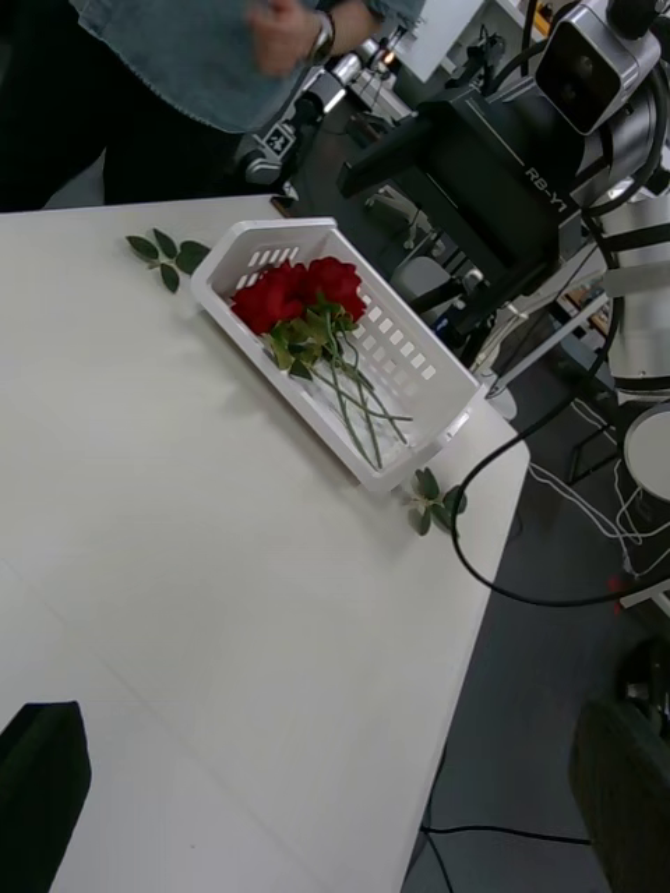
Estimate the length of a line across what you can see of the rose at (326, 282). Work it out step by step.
True size ≈ 8.4 cm
Edges: (304, 274), (358, 294)
Size in the image = sqrt((358 - 304)^2 + (294 - 274)^2) = 58 px
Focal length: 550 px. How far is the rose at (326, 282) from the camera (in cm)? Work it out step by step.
Depth = focal length * true size / size in the image = 550 * 8.4 / 58 = 79.7 cm
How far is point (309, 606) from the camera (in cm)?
53.9
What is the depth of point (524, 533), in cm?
248.9
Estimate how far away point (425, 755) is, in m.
0.517
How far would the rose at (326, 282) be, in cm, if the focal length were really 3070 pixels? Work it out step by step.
Depth = focal length * true size / size in the image = 3070 * 8.4 / 58 = 444.6 cm
